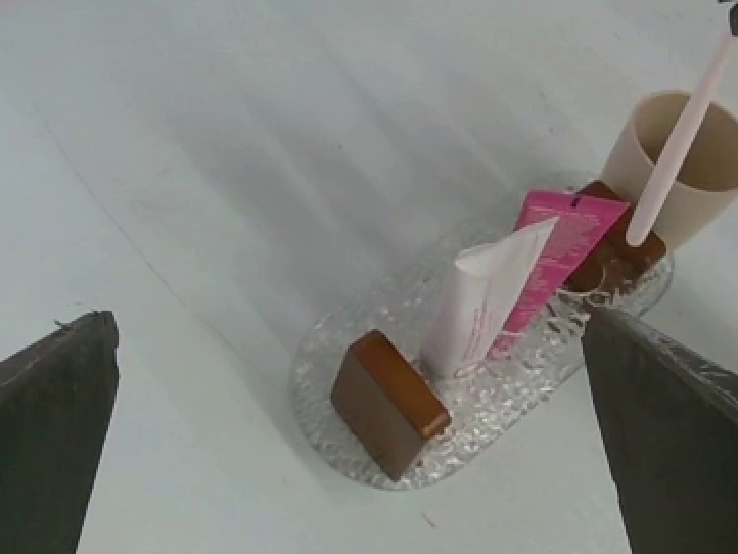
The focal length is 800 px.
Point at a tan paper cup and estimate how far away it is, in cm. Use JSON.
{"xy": [720, 166], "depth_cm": 47.8}
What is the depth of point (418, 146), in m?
0.57
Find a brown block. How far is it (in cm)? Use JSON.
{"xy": [385, 401], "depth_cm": 38.2}
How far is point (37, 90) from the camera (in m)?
0.54
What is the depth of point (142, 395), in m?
0.44
